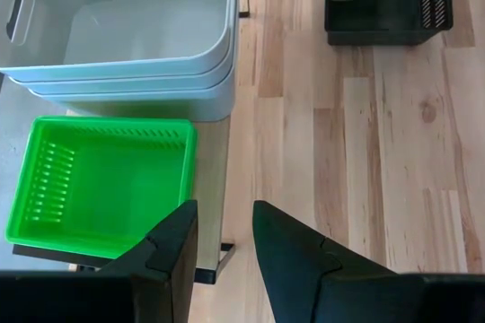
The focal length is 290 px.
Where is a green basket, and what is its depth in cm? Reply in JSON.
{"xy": [104, 189], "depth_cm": 30.5}
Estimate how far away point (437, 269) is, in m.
0.357
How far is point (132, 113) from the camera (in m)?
0.292
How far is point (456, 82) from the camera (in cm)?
40.7
